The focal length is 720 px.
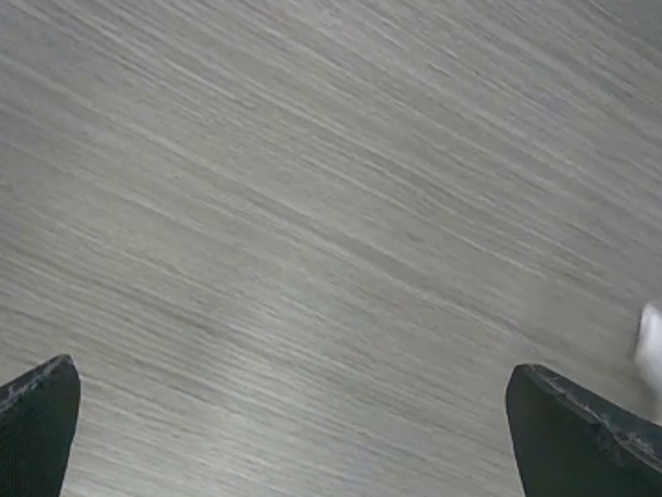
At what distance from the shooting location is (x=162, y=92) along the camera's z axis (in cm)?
33.7

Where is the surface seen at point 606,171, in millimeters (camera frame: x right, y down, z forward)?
(159, -44, 422)

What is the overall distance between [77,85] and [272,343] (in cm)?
14.8

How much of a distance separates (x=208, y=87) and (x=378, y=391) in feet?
0.560

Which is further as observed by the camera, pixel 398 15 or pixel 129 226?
pixel 398 15

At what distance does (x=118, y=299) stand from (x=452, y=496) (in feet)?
0.647

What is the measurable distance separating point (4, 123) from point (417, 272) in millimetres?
208

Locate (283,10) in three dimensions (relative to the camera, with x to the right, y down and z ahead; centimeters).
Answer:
(-2.4, -11.8, 36.2)

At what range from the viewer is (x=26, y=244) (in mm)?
311

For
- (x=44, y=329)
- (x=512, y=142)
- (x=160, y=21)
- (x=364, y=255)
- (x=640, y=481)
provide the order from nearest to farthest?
(x=640, y=481), (x=44, y=329), (x=160, y=21), (x=364, y=255), (x=512, y=142)

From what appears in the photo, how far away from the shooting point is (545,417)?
0.128 meters

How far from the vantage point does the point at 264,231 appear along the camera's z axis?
0.348 meters

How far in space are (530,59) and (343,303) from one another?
0.177 meters

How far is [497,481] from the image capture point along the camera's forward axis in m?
0.380

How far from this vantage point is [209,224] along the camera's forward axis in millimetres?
339

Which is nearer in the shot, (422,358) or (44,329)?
(44,329)

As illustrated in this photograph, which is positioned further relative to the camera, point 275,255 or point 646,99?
point 646,99

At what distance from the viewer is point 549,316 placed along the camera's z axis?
40.0 cm

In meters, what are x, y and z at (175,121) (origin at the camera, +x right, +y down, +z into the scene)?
(-0.073, -0.059, 0.338)

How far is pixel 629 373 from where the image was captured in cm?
41.6

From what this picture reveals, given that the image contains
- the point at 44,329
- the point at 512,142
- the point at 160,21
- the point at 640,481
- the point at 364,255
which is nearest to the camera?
the point at 640,481

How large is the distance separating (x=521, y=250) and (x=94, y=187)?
226 mm

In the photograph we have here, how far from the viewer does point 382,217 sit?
1.215 ft
